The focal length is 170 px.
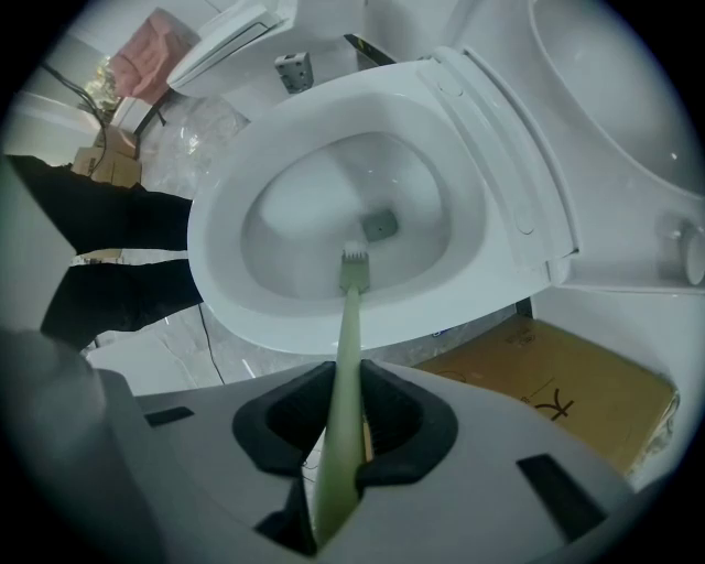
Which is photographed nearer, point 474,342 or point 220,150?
point 220,150

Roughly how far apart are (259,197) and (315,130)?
0.149 m

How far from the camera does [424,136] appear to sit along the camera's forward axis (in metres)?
0.179

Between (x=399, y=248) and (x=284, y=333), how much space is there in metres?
0.290

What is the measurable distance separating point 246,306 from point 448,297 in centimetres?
23.7

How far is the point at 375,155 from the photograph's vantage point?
0.893ft

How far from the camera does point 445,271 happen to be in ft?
0.570

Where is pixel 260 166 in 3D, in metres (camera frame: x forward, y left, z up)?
(0.198, 0.132, 0.163)

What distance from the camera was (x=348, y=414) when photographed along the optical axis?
0.254 ft

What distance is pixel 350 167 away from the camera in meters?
0.293

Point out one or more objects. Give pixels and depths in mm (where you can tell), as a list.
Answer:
- lid [617,142]
- toilet brush [347,320]
- toilet bowl [225,266]: 211 mm

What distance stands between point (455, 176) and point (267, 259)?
33.9 cm

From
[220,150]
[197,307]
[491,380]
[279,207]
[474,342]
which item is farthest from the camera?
[197,307]

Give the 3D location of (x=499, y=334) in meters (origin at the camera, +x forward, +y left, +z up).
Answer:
(0.486, -0.561, -0.210)

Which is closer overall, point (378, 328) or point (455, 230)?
point (378, 328)

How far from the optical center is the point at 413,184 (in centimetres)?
28.6

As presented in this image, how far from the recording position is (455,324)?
0.158 metres

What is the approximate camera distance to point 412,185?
0.289m
